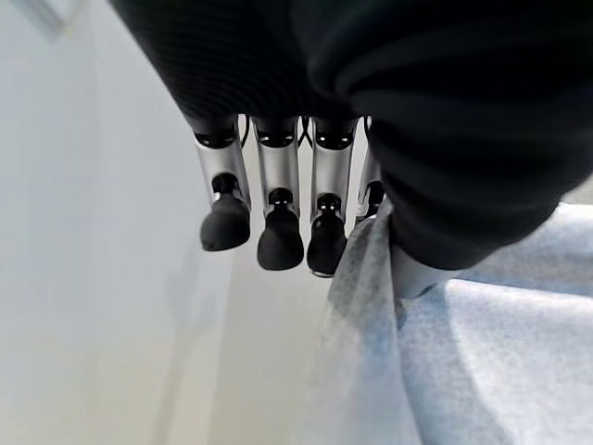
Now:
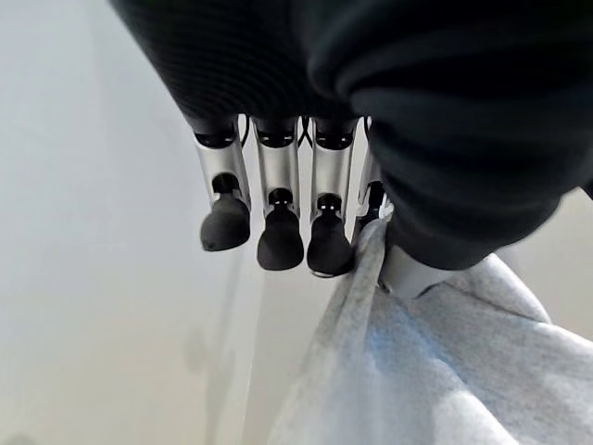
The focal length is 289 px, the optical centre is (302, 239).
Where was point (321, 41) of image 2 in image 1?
on the gripper
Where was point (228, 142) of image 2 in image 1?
on the gripper
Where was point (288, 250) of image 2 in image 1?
on the gripper
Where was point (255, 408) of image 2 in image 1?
out of view
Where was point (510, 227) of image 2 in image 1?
on the gripper
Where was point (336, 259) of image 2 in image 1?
on the gripper
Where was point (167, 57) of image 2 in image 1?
on the gripper
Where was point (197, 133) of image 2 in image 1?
on the gripper
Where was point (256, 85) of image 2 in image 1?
on the gripper
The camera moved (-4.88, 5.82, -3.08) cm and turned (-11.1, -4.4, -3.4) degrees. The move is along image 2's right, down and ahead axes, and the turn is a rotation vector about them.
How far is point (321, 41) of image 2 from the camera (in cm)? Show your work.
In image 1: it moves with the camera, so can't triangulate
Estimated depth ~ 5.4 cm
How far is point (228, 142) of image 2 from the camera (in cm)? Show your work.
In image 1: it moves with the camera, so can't triangulate
Estimated depth ~ 12.3 cm
